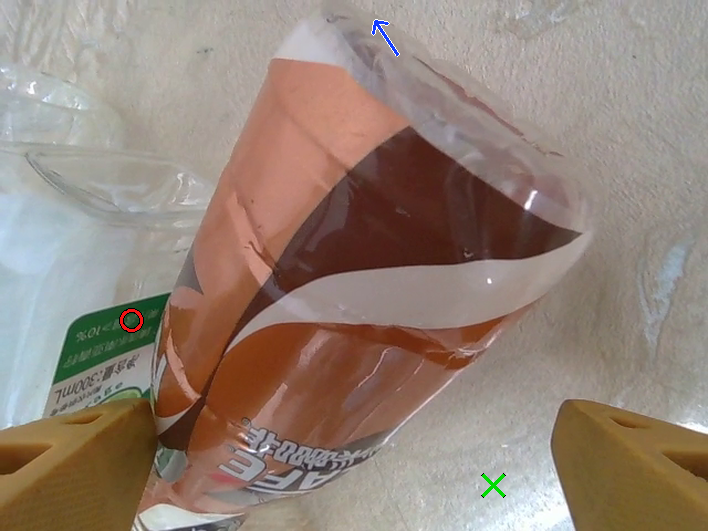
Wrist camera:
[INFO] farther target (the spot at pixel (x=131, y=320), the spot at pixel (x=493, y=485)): spot at pixel (x=493, y=485)
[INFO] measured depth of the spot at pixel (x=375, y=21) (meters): 0.110
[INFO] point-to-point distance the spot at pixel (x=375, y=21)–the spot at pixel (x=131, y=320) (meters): 0.093
